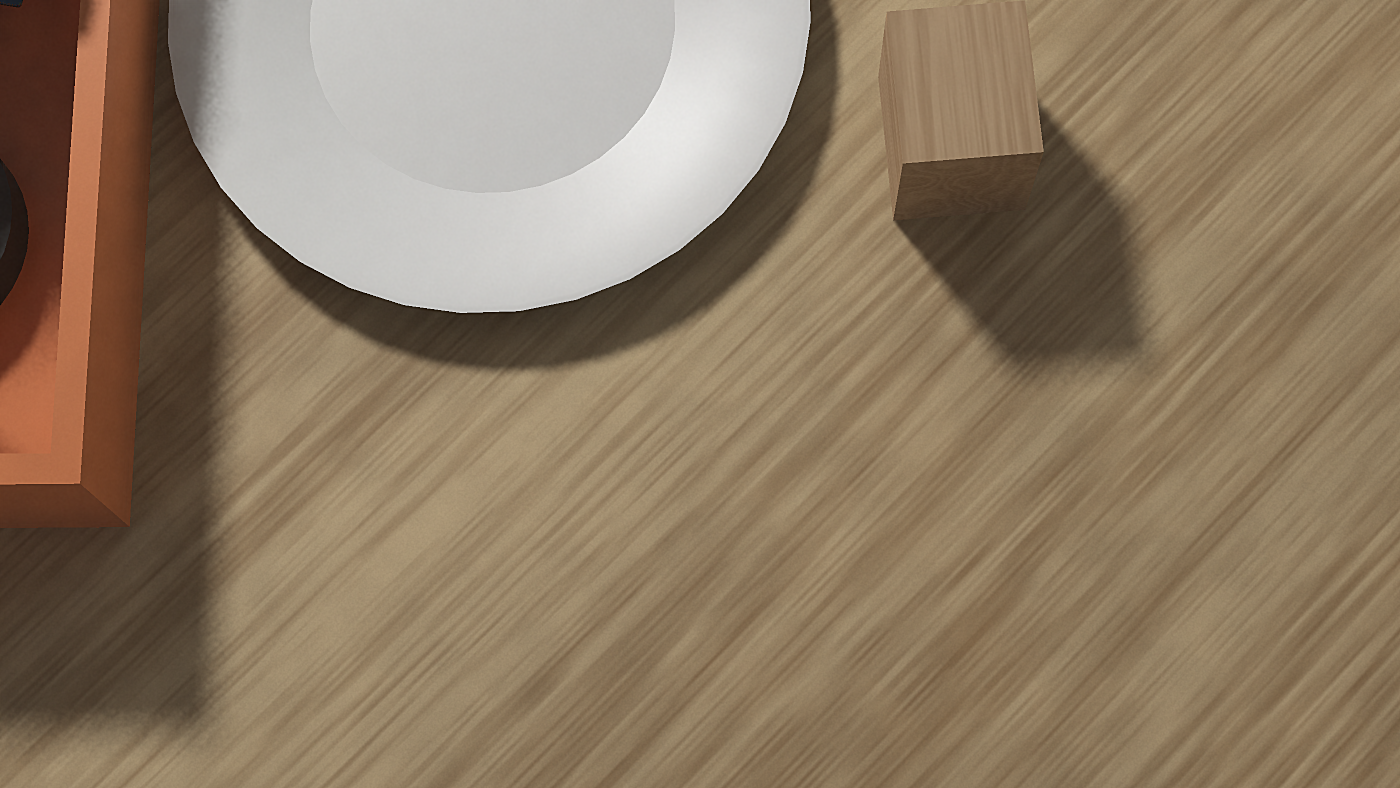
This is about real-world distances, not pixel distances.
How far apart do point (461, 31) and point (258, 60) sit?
3.29 inches

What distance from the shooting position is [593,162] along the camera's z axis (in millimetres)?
1011

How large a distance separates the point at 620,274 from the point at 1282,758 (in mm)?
315

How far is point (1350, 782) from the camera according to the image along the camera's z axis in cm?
94.4

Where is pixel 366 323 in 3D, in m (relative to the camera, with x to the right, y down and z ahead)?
(-0.134, -0.028, 0.999)

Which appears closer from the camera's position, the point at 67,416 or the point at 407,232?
the point at 67,416

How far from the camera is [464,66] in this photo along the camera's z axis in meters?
1.023

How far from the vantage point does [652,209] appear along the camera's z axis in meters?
0.994

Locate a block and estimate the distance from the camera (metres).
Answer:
(959, 110), 0.948 metres

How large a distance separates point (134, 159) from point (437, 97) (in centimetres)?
12.4

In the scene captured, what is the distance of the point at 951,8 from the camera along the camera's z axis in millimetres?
959

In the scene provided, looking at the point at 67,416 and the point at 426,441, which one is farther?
the point at 426,441

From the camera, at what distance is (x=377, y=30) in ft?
3.372

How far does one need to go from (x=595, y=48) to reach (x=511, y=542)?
0.683 ft

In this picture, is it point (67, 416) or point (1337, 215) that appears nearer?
point (67, 416)

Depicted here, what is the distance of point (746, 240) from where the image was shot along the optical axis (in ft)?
3.297

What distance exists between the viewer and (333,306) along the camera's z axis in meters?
1.001

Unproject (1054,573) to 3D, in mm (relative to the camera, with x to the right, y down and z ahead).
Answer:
(137, 70, 967)
